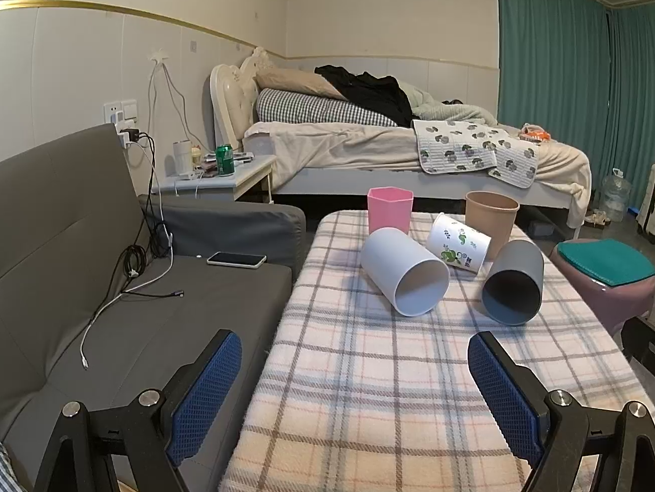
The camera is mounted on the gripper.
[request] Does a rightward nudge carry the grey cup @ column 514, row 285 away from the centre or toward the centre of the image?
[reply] away from the centre
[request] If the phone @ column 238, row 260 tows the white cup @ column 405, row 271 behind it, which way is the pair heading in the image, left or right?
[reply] left
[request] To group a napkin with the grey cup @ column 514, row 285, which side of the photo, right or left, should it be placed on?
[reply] right
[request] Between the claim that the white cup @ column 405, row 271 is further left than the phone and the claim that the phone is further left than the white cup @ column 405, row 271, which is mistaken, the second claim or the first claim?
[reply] the first claim
